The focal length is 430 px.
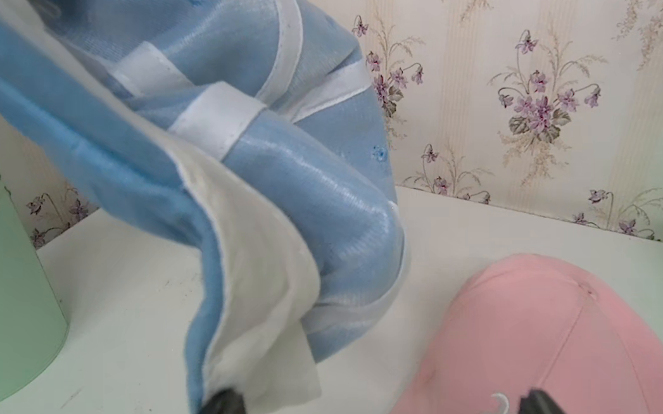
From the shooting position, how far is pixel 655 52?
41.2cm

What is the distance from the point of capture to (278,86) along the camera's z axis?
15.0 cm

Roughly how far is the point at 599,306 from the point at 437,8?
0.365 m

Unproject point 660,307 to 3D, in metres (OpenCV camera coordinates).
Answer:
(0.319, 0.091, 0.393)

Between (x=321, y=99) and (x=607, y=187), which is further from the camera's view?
(x=607, y=187)

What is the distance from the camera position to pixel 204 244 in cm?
7.3

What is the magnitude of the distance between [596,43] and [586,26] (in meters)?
0.021

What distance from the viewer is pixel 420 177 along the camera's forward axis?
60.0 cm

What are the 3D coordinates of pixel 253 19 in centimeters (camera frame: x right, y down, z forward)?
(-2.5, -5.8, 14.0)

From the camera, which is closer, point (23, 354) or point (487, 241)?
point (23, 354)

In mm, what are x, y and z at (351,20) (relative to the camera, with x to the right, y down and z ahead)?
(28, -230, 544)

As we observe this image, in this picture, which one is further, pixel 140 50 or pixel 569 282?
pixel 569 282

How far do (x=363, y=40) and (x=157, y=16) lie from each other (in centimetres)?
45.4

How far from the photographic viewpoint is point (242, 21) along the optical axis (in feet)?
0.453

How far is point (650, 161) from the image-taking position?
0.461m

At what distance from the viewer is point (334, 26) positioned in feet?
0.550

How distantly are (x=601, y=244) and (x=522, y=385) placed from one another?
0.315m

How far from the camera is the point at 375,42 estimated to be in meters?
0.542

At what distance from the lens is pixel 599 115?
463 millimetres

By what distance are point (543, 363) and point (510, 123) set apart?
0.346 m

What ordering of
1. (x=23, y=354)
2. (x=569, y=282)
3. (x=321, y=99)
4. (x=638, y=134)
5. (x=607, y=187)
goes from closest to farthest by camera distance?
1. (x=321, y=99)
2. (x=569, y=282)
3. (x=23, y=354)
4. (x=638, y=134)
5. (x=607, y=187)

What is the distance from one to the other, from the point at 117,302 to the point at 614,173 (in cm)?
56.4

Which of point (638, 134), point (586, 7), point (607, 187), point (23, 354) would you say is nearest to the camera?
point (23, 354)
